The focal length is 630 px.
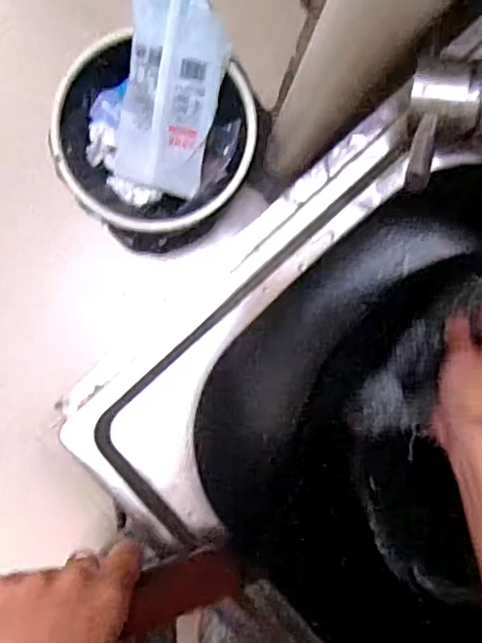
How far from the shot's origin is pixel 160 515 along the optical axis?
1.288ft

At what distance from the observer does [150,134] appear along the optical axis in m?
0.809

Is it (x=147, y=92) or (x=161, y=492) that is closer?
(x=161, y=492)

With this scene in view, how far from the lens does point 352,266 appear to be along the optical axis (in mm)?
559

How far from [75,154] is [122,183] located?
2.97 inches

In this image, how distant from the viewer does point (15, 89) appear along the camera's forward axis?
3.464ft

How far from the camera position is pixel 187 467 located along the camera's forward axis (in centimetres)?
39.8

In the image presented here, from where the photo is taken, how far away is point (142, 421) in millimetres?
403

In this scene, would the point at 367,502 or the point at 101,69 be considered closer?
the point at 367,502

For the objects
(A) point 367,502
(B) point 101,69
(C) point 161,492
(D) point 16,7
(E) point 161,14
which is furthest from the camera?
(D) point 16,7

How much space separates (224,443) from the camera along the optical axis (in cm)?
55.9

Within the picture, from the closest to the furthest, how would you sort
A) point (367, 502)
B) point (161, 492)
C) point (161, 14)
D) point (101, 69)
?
point (161, 492), point (367, 502), point (161, 14), point (101, 69)

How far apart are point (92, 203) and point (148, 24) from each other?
0.228m

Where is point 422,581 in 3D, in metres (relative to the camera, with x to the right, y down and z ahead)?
(0.145, 0.208, 0.521)

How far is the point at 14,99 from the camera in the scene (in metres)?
1.064

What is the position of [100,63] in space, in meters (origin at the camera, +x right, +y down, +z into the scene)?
(-0.185, -0.340, 0.811)

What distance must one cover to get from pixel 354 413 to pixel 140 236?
45.8cm

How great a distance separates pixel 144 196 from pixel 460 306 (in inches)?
20.90

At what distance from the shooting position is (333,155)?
38.1cm

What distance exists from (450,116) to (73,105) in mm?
628

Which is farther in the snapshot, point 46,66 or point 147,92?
point 46,66

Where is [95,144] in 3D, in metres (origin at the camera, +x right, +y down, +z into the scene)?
(-0.200, -0.244, 0.854)

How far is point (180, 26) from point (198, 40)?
26mm
